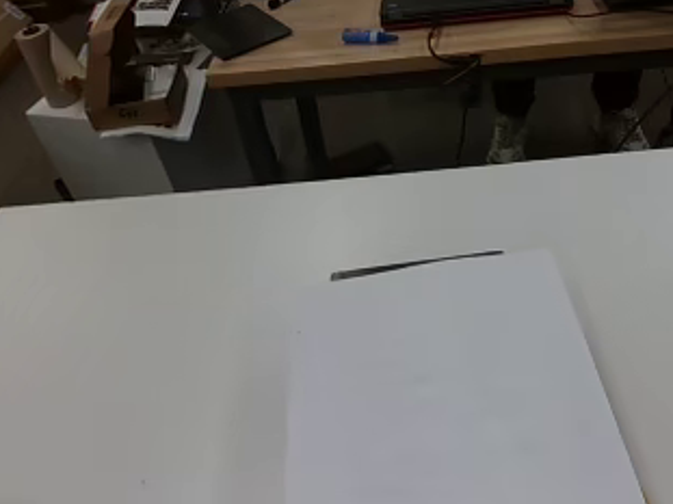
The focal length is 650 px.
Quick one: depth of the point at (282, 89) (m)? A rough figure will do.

1.31 m

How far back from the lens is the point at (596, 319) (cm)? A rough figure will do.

61 cm

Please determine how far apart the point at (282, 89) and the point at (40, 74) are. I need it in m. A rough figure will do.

0.72 m

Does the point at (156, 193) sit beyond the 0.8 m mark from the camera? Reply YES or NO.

YES

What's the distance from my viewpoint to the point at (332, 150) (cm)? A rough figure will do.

235 cm

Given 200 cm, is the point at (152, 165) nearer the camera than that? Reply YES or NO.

YES

